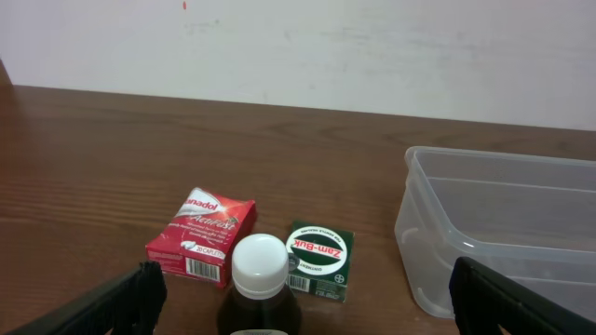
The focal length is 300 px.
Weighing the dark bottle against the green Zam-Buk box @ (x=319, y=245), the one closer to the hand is the dark bottle.
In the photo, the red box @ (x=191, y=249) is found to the left of the gripper.
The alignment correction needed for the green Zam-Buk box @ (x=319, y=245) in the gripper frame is 1.9 cm to the right and 11.5 cm down.
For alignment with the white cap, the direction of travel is left.
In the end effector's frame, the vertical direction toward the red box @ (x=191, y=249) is down.
